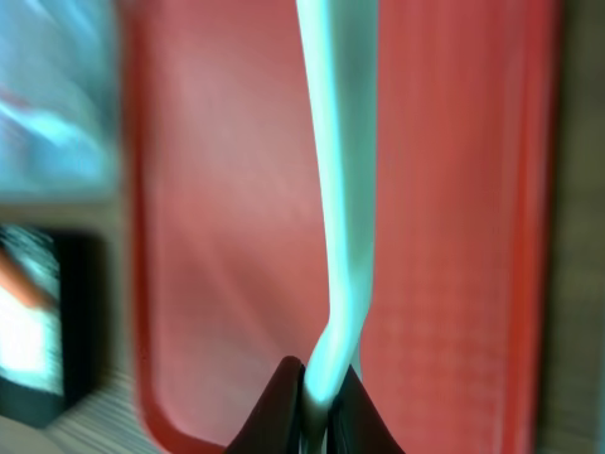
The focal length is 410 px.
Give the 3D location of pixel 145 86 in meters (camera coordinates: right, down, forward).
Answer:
(-0.129, -0.116, 0.338)

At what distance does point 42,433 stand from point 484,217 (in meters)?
0.486

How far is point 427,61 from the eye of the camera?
0.249 metres

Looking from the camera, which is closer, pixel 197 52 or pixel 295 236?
pixel 295 236

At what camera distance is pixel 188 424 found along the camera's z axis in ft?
1.143

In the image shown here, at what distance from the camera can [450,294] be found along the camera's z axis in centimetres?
25.2

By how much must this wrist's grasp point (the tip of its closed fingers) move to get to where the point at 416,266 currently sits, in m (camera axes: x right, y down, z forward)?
(0.071, -0.009, 0.165)

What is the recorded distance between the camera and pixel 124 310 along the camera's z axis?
37.4cm

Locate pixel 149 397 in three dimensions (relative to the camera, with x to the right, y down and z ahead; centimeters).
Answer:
(-13.3, 14.9, 35.8)

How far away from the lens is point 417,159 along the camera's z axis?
0.255 m

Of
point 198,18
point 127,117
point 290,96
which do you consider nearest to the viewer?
point 290,96

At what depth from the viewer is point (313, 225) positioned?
0.288m

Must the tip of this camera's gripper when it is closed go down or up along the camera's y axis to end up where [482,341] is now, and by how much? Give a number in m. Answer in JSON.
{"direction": "down", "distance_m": 0.035}

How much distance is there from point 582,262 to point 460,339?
8.2cm

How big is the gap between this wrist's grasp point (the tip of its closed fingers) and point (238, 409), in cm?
26.0

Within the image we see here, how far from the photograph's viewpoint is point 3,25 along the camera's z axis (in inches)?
15.98

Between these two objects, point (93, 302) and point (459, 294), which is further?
point (93, 302)

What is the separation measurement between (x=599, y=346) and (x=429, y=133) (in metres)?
0.156

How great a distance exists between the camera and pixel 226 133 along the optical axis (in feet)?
1.028

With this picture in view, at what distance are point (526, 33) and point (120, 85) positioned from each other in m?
0.306

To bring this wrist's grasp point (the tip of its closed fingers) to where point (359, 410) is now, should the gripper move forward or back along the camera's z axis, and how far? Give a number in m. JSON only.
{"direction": "back", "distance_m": 0.029}

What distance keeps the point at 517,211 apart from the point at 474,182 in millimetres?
29

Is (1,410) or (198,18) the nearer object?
(198,18)

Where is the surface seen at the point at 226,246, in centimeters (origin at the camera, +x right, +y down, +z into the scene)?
(-5.9, 1.5, 32.0)

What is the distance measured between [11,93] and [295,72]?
309mm

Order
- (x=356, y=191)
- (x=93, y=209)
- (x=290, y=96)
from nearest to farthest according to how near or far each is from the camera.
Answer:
1. (x=356, y=191)
2. (x=290, y=96)
3. (x=93, y=209)

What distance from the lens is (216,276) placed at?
32.6 centimetres
